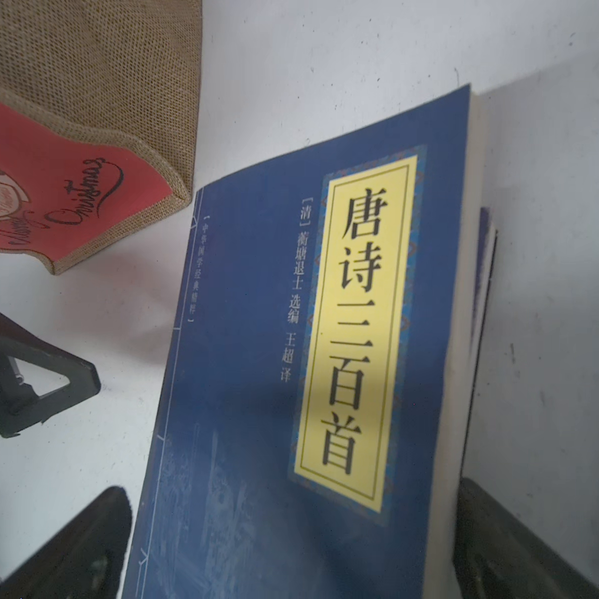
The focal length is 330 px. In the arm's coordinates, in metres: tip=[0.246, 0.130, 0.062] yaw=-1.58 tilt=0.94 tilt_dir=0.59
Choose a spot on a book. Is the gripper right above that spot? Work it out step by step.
Book: at (298, 497)
Spot straight below the gripper: (275, 497)
Error right in the picture ≈ 0.009 m
Error up in the picture ≈ 0.001 m
Picture right, in the arm's axes = (cos(yaw), sin(yaw)) = (cos(-1.58), sin(-1.58)) = (-0.009, -1.000)
Picture up, in the arm's axes = (-sin(yaw), cos(yaw)) = (1.000, -0.009)
Move = error right · picture right + error up · picture up = 0.009 · (-0.009, -1.000) + 0.001 · (1.000, -0.009) = (0.001, -0.009) m
Target = tip + move = (0.246, 0.130) + (0.001, -0.009) = (0.247, 0.121) m
Distance to move = √(0.001² + (-0.009)²) = 0.009 m
Lined up (within 0.02 m)? 0.009 < 0.02, so yes
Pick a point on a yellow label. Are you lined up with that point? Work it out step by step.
Yellow label: at (358, 304)
Spot straight below the gripper: (275, 497)
Error right in the picture ≈ 0.031 m
Error up in the picture ≈ 0.050 m
Picture right, in the arm's axes = (cos(yaw), sin(yaw)) = (cos(-1.58), sin(-1.58)) = (-0.009, -1.000)
Picture up, in the arm's axes = (-sin(yaw), cos(yaw)) = (1.000, -0.009)
Move = error right · picture right + error up · picture up = 0.031 · (-0.009, -1.000) + 0.050 · (1.000, -0.009) = (0.050, -0.031) m
Target = tip + move = (0.246, 0.130) + (0.050, -0.031) = (0.296, 0.099) m
Distance to move = √(0.050² + (-0.031)²) = 0.059 m
Lined up (within 0.02 m)? 0.059 ≥ 0.02, so no
